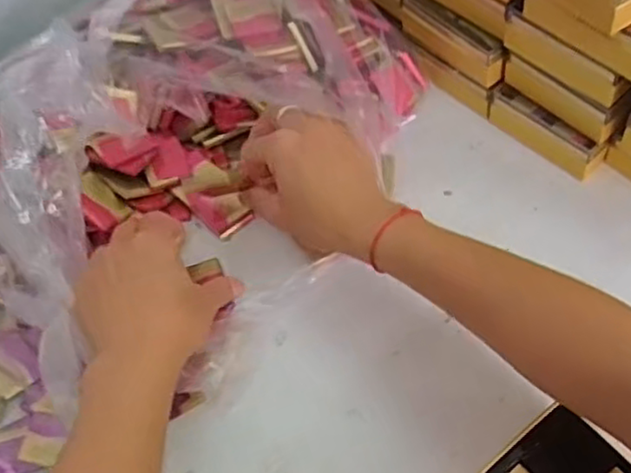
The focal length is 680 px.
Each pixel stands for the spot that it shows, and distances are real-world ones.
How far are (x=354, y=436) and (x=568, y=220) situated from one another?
0.237m

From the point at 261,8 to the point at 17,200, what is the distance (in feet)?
0.890

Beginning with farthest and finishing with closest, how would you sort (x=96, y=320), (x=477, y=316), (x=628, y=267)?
1. (x=628, y=267)
2. (x=96, y=320)
3. (x=477, y=316)

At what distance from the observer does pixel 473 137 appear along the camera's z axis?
575 millimetres

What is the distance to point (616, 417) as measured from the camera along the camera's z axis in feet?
1.042

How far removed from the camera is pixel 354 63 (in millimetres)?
563

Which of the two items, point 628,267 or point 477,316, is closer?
point 477,316

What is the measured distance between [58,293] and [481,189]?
309 mm

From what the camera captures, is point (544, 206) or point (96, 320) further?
point (544, 206)

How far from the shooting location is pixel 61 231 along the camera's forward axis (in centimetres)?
43.9

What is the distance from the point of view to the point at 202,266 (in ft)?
1.759

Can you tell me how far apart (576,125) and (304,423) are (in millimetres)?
308

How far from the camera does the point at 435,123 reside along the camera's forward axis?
0.583 meters

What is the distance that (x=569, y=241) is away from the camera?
501 mm

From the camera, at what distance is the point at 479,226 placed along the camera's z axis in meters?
0.523

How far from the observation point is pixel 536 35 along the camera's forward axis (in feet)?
1.641

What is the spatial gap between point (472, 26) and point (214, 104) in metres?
0.213

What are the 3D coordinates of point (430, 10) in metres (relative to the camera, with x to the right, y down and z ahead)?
(0.101, -0.183, 0.585)

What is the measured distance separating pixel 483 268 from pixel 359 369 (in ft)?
0.431

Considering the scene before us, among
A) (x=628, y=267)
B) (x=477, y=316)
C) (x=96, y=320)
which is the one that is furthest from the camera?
(x=628, y=267)

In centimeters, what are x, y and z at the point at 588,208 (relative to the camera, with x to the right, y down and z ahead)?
(21.8, -2.3, 51.5)

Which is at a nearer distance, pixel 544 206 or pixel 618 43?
pixel 618 43

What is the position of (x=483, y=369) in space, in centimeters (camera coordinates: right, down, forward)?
(11.8, 9.3, 45.4)
